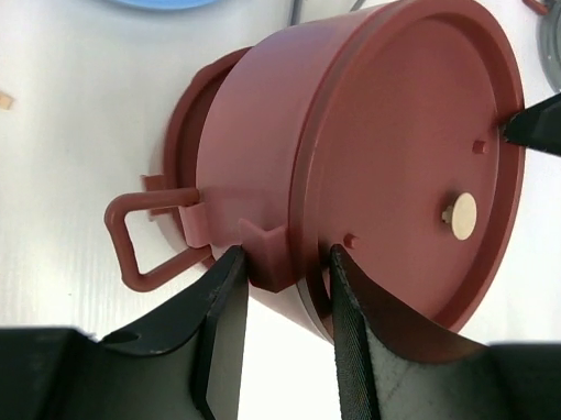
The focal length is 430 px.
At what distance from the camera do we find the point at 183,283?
31.1 centimetres

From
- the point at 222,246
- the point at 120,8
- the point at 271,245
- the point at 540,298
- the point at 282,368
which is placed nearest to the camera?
the point at 271,245

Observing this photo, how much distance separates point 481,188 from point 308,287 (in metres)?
0.119

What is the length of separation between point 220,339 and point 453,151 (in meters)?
0.143

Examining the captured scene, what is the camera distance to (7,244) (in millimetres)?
270

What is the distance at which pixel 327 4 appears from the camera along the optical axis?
0.370 m

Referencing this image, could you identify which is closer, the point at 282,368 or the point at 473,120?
the point at 473,120

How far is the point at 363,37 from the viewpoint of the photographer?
0.132m

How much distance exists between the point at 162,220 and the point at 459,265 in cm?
19.9

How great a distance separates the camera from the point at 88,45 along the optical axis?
0.962ft

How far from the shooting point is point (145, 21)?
1.013 ft

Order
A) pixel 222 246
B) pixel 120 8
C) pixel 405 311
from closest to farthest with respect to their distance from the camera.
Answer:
pixel 405 311, pixel 222 246, pixel 120 8

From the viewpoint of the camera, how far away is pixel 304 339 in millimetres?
348

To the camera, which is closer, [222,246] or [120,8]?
[222,246]

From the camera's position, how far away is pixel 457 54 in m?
0.176

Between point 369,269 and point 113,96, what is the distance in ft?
0.736

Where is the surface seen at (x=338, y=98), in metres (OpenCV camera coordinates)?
(0.017, -0.033, 0.128)

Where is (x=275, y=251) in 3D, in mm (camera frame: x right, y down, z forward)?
(-1, 12, 129)

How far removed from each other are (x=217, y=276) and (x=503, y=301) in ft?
1.354

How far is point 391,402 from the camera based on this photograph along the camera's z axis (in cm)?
5.8

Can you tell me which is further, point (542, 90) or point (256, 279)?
point (542, 90)

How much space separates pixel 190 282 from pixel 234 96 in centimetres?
18.4

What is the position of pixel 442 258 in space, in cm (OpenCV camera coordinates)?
(7.4, 2.2, 19.6)
